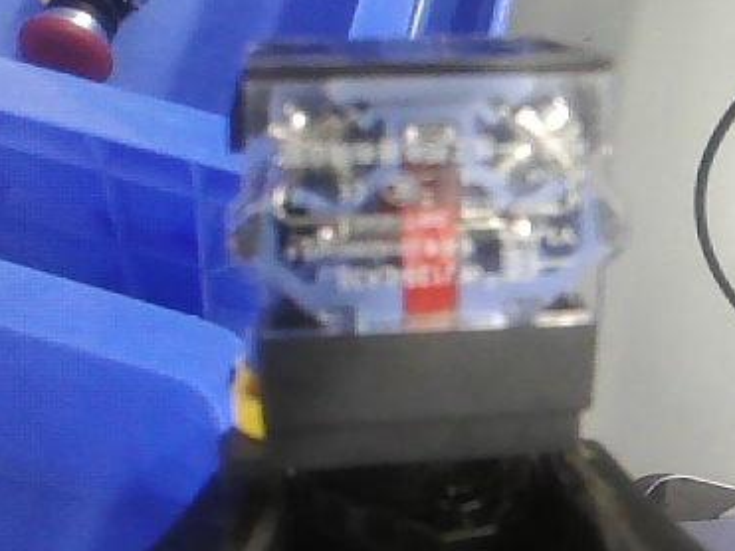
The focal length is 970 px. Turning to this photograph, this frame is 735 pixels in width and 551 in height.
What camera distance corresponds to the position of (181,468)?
0.295 m

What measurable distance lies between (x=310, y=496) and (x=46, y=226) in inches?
9.04

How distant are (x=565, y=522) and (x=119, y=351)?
5.39 inches

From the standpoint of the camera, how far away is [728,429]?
1135 millimetres

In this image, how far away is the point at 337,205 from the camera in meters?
0.087

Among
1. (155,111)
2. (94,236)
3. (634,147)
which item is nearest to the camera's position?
(155,111)

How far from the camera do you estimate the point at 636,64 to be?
1384 millimetres

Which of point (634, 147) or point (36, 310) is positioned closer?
point (36, 310)

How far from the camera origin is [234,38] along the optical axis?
0.453 m

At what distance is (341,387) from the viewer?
0.099m

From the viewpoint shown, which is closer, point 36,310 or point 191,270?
point 36,310

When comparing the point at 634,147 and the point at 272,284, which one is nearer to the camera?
the point at 272,284

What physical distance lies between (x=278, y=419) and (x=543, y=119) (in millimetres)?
40

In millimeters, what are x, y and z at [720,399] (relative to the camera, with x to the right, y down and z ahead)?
(424, 149, 1152)

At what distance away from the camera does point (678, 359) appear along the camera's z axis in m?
1.177

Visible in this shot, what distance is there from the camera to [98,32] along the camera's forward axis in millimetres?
409

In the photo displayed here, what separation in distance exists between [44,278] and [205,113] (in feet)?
0.185

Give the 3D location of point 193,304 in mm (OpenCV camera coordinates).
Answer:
(-59, 10, 334)

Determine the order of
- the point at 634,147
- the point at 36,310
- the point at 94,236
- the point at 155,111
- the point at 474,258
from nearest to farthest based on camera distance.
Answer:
the point at 474,258 → the point at 36,310 → the point at 155,111 → the point at 94,236 → the point at 634,147

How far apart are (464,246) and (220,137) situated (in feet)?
0.526

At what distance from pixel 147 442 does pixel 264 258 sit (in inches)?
7.78

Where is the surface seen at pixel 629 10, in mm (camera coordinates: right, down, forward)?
(387, -391, 1429)

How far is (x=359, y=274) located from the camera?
0.093 meters
